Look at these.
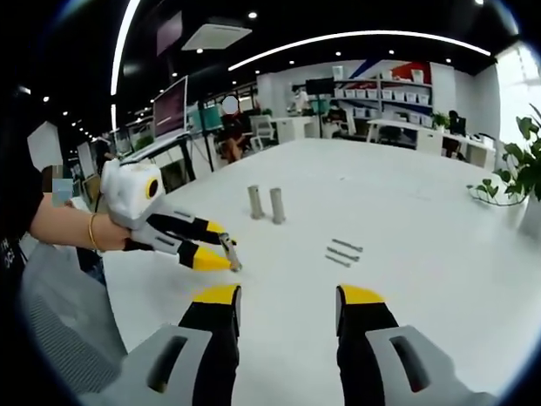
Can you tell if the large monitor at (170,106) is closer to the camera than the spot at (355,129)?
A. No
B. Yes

B

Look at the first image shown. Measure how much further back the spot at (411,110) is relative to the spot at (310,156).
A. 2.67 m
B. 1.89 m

A

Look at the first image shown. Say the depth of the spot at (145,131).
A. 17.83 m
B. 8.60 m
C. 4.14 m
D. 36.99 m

C

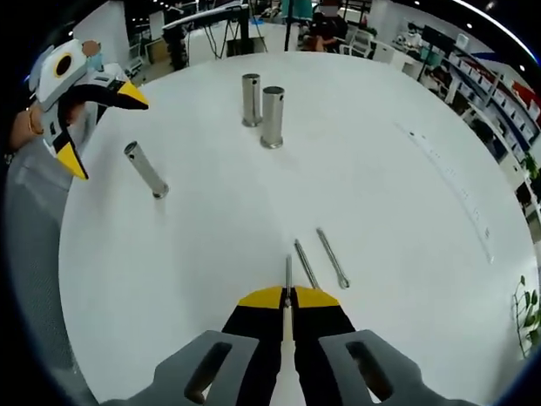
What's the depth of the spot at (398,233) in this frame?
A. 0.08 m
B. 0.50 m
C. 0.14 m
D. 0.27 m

C

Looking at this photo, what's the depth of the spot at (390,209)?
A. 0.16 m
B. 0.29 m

A

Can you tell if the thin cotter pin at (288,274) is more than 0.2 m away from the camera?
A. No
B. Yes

A

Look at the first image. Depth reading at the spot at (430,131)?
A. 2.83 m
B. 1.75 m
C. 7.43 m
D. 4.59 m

B

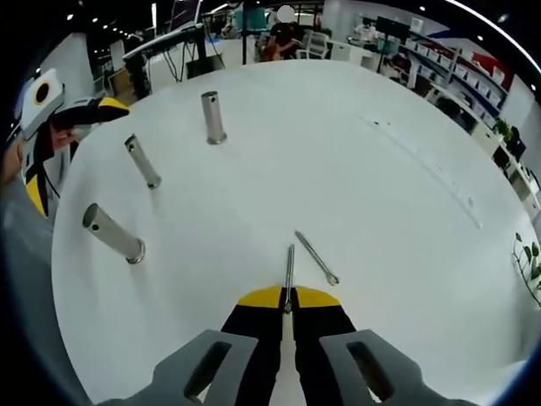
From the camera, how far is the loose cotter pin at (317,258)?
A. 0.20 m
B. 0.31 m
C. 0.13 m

C

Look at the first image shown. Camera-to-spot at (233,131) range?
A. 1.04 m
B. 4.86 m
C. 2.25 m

C

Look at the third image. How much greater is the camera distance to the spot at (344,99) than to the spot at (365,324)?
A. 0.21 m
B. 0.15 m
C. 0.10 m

A

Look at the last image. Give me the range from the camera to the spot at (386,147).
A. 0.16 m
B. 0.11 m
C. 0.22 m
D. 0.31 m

C

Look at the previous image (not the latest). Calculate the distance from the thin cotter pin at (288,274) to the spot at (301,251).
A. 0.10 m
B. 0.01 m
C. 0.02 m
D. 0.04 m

C

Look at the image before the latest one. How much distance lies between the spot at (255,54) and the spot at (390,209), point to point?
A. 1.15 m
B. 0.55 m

B

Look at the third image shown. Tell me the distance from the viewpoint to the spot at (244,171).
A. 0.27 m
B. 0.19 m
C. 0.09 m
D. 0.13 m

B

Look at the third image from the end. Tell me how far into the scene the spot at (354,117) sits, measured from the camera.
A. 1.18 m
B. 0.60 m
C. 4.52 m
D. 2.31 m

C

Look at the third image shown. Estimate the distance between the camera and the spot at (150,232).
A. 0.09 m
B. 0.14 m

B

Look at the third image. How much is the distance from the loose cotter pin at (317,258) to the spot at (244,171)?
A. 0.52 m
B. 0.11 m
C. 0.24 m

B

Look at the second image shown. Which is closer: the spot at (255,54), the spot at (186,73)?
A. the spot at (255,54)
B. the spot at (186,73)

B

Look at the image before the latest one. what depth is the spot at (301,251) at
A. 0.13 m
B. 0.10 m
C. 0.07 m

A

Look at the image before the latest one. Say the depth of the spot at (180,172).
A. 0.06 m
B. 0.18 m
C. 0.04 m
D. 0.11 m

B

